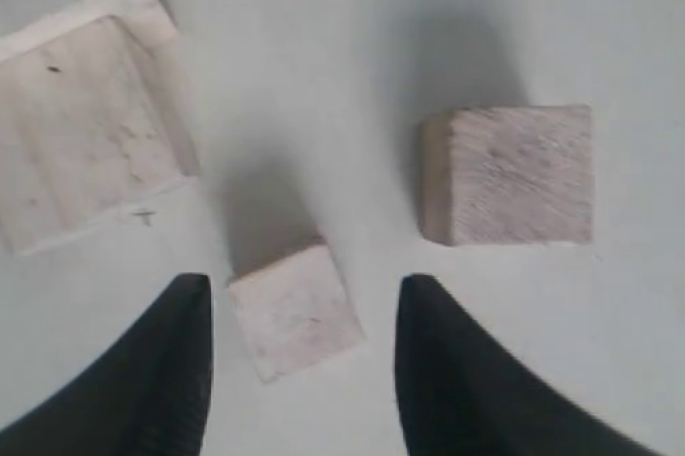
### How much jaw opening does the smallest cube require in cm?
3.8 cm.

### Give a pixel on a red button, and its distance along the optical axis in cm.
Red button not found.

